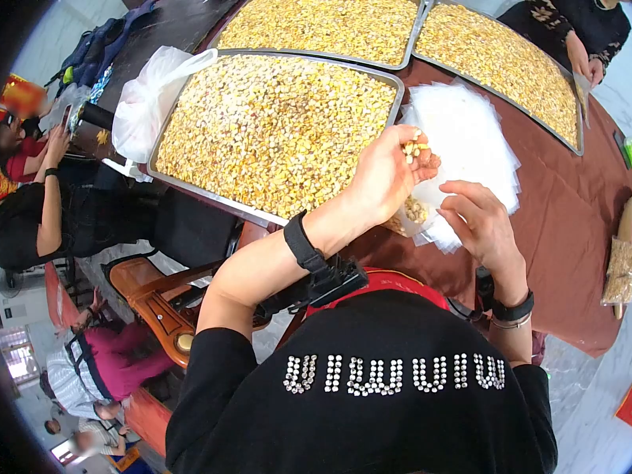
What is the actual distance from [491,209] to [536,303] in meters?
0.47

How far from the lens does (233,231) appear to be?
100.3cm

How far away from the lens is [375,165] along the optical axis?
0.21 m

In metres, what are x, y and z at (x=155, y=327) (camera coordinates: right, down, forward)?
(-0.397, 0.216, 0.464)

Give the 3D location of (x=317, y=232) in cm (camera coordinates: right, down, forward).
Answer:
(0.2, -0.4, 23.7)

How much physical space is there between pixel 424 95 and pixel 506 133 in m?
0.24

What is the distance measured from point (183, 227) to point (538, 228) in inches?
55.38

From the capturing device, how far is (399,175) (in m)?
0.24

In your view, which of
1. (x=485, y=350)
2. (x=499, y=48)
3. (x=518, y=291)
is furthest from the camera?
(x=499, y=48)

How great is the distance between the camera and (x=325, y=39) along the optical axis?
45.0 centimetres

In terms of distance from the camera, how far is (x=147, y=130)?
493mm

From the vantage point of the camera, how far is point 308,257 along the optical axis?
24.3 centimetres

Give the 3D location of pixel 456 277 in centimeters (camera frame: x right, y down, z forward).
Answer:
(29.2, 8.8, 44.2)

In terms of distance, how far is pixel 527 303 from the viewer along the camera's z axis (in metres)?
0.21

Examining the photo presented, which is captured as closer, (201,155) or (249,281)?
(249,281)

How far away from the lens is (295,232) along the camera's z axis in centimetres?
24.1

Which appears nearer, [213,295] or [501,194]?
[213,295]

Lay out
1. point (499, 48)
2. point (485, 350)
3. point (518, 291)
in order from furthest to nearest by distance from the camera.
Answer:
point (499, 48), point (518, 291), point (485, 350)

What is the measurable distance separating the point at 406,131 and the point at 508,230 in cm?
15.6

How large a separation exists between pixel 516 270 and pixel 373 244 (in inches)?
11.26

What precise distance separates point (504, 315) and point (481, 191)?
16.4 centimetres

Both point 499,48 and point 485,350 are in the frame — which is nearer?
point 485,350

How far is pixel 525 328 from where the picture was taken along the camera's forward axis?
0.22 metres
